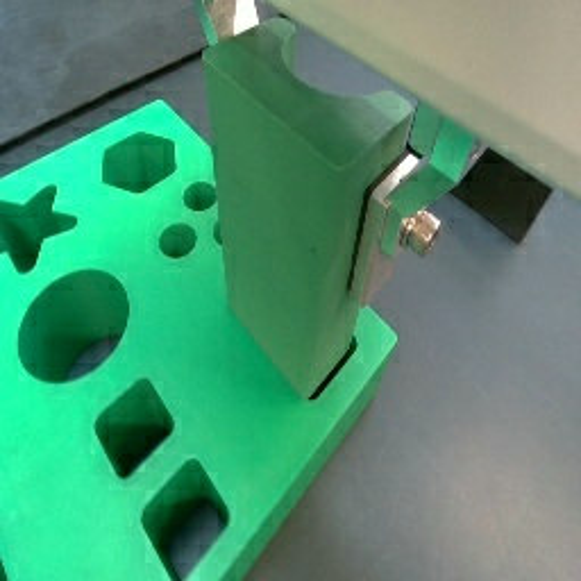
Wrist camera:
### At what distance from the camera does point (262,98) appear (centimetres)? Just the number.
10.5

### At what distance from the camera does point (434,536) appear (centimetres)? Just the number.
18.6

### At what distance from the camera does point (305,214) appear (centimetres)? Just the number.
10.9

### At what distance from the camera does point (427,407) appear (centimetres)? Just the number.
22.1

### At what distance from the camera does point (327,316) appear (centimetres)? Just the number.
13.1

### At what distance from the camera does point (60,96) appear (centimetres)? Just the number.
33.6

